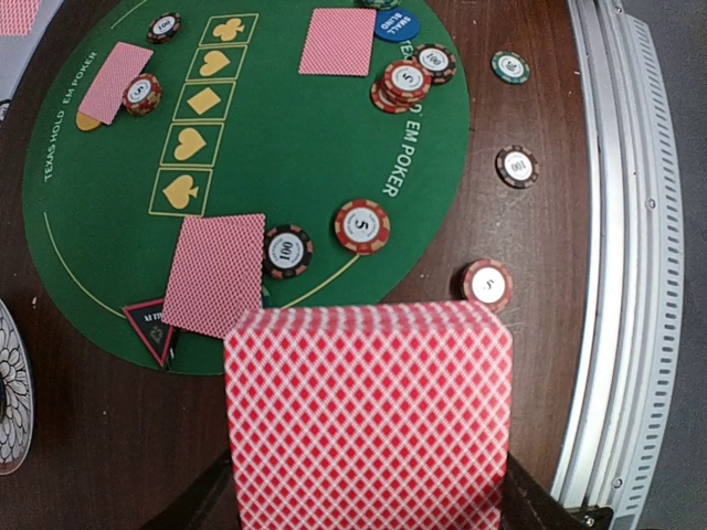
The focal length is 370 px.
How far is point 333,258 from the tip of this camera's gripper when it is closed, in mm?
202

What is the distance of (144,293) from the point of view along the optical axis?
27.9cm

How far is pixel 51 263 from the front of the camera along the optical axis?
280 millimetres

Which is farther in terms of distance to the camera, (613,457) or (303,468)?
(613,457)

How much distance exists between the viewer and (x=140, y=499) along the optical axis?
0.262 meters

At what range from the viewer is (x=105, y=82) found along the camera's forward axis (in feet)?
0.952

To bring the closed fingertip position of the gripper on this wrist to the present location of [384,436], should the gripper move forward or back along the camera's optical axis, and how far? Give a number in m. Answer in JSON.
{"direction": "back", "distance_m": 0.019}

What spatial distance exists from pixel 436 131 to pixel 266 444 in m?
0.284

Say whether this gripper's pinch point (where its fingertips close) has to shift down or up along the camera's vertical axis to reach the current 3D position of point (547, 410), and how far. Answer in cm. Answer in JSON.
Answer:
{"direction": "down", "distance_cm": 6.0}

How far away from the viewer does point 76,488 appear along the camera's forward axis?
0.260 meters

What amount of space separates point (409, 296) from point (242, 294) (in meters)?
0.127

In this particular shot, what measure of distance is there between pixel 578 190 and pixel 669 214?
4.76 inches

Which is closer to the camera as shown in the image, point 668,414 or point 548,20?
point 668,414

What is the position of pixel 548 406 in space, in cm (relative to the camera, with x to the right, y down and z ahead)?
(15.6, 11.0, 27.5)

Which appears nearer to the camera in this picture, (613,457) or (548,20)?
(613,457)

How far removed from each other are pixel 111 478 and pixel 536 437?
0.393 m

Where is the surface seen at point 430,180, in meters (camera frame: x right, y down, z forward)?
(0.054, -0.077, 0.290)

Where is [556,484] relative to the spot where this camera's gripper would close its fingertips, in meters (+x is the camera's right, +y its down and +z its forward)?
(0.172, 0.133, 0.174)

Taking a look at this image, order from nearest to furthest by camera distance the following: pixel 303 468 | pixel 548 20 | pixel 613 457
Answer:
pixel 303 468, pixel 613 457, pixel 548 20

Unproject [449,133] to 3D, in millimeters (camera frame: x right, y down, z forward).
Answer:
(73, -122, 294)

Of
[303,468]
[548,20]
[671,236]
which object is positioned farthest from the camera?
[548,20]

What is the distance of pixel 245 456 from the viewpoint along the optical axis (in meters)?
0.074

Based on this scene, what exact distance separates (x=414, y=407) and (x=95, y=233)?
34.1cm

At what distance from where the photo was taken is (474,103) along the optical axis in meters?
0.300

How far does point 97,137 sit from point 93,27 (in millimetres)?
193

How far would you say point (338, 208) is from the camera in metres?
0.287

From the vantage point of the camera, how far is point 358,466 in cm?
7.4
